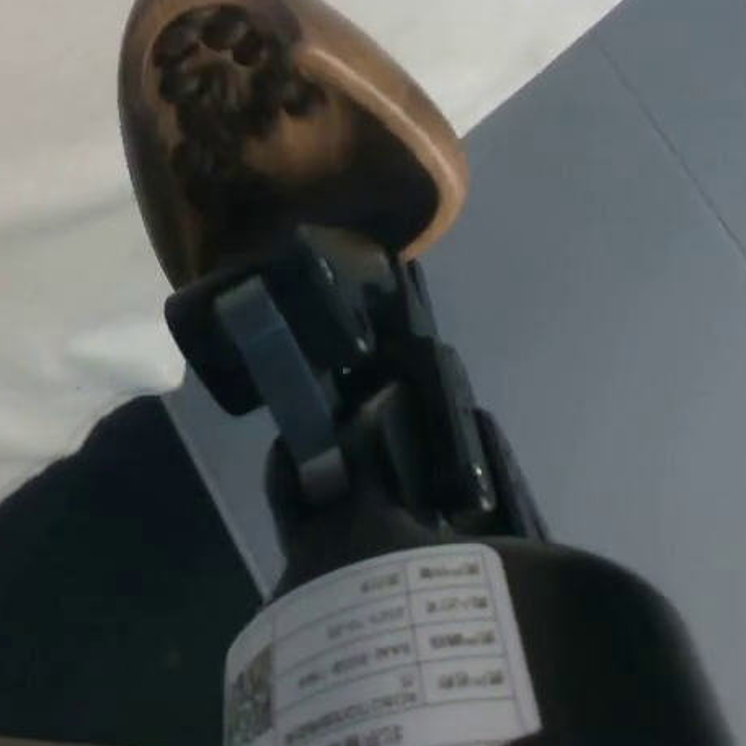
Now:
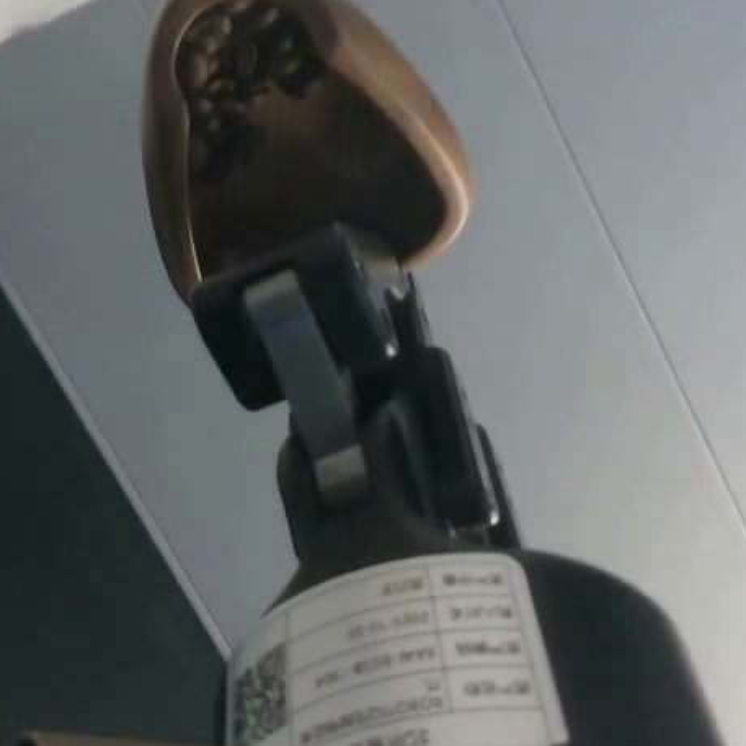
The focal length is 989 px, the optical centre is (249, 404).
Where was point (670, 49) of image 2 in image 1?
out of view
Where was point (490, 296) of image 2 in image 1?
out of view
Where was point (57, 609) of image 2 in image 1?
out of view
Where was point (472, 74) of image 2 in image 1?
out of view
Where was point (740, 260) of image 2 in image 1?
out of view
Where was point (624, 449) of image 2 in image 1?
out of view
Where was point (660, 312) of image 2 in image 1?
out of view
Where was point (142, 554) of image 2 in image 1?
out of view
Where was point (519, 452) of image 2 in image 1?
out of view
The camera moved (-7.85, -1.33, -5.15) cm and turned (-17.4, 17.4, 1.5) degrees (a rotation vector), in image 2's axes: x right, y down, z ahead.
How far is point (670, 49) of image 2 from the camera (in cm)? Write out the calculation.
Match in image 1: out of view, so can't triangulate
Estimated depth ≈ 122.9 cm
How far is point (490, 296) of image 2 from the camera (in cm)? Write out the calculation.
Match in image 1: out of view, so can't triangulate
Estimated depth ≈ 137.8 cm
